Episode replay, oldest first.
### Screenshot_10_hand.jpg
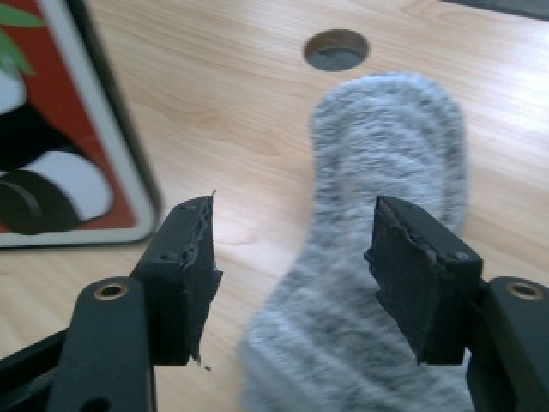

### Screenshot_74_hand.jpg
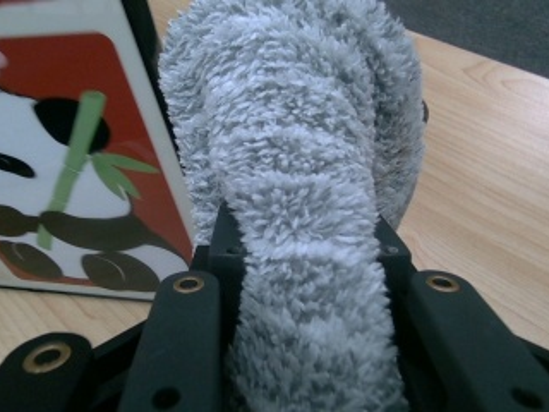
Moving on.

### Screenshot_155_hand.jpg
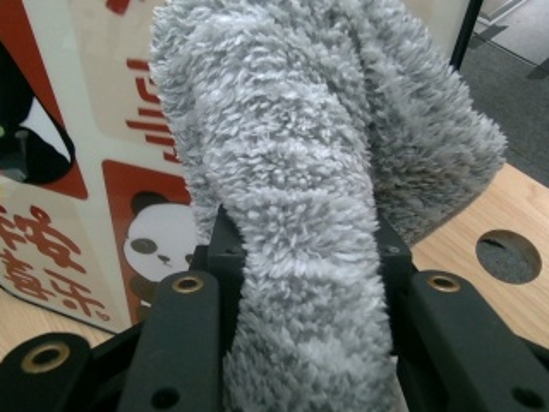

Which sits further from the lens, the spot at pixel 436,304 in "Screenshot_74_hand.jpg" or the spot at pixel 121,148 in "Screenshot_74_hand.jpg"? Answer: the spot at pixel 121,148 in "Screenshot_74_hand.jpg"
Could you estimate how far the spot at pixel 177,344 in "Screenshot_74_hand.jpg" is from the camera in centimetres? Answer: approx. 5.6 cm
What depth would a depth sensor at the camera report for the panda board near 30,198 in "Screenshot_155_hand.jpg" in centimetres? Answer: approx. 21.2 cm
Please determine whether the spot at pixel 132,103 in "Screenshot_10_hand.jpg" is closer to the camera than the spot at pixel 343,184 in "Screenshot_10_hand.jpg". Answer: no
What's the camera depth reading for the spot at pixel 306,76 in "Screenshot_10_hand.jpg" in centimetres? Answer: approx. 27.3 cm
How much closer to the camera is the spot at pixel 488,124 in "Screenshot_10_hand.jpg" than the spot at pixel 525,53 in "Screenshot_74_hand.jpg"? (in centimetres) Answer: 87.2 cm
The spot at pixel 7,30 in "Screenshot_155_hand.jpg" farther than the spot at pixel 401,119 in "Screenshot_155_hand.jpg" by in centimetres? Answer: approx. 5.5 cm
